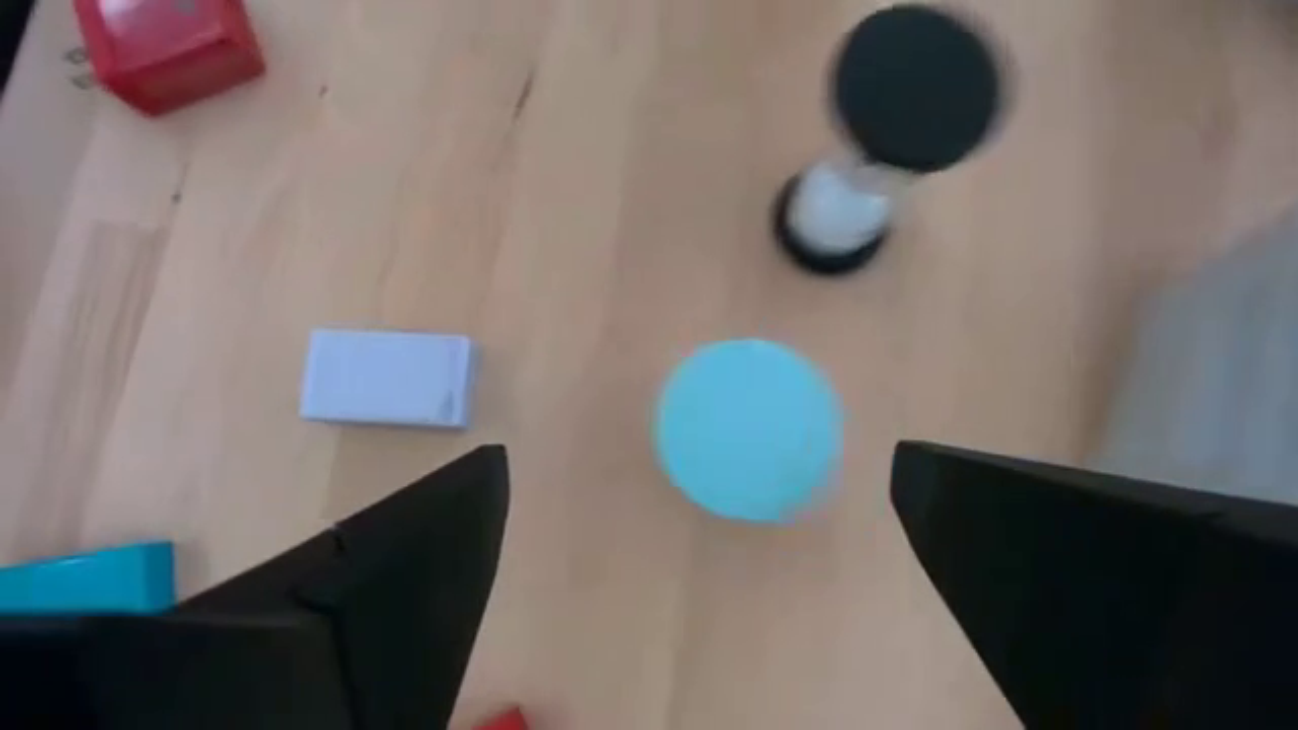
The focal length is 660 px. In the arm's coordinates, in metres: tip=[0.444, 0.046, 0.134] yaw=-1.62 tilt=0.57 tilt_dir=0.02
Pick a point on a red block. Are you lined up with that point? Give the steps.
Red block: pixel (173, 49)
Going straight down, the gripper lands at: (700, 485)
Gap right in the picture ≈ -0.207 m
Gap up in the picture ≈ 0.172 m
Picture right, in the arm's axes = (cos(yaw), sin(yaw)) = (cos(-1.62), sin(-1.62)) = (-0.049, -0.999)
Picture up, in the arm's axes = (-sin(yaw), cos(yaw)) = (0.999, -0.049)
Move = gap right × picture right + gap up × picture up = -0.207 × (-0.049, -0.999) + 0.172 × (0.999, -0.049) = (0.182, 0.198) m
New position = tip + move = (0.444, 0.046) + (0.182, 0.198) = (0.626, 0.244) m
Length of the move = √(0.182² + 0.198²) = 0.269 m
Lined up (within 0.02 m)? 0.269 ≥ 0.02, so no
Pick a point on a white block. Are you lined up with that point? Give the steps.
White block: pixel (390, 378)
Going straight down, the gripper lands at: (700, 485)
Gap right in the picture ≈ -0.112 m
Gap up in the picture ≈ 0.041 m
Picture right, in the arm's axes = (cos(yaw), sin(yaw)) = (cos(-1.62), sin(-1.62)) = (-0.049, -0.999)
Picture up, in the arm's axes = (-sin(yaw), cos(yaw)) = (0.999, -0.049)
Move = gap right × picture right + gap up × picture up = -0.112 × (-0.049, -0.999) + 0.041 × (0.999, -0.049) = (0.046, 0.110) m
New position = tip + move = (0.444, 0.046) + (0.046, 0.110) = (0.490, 0.156) m
Length of the move = √(0.046² + 0.110²) = 0.119 m
Lined up (within 0.02 m)? 0.119 ≥ 0.02, so no
